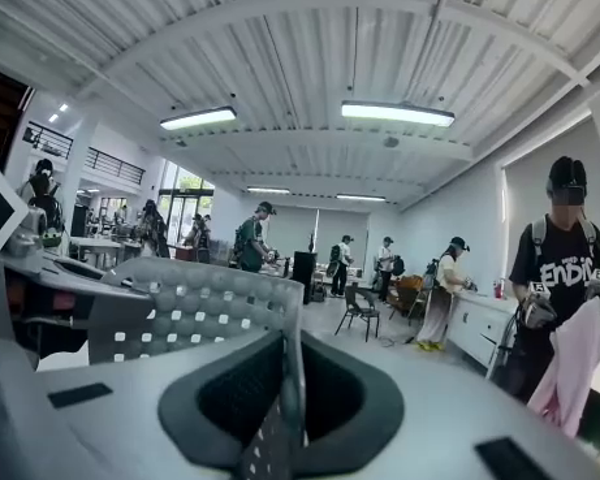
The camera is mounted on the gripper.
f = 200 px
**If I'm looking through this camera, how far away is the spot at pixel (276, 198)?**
4.96 metres.

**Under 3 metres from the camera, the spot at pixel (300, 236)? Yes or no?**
No.

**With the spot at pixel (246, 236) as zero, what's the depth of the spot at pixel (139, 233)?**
0.38 metres.

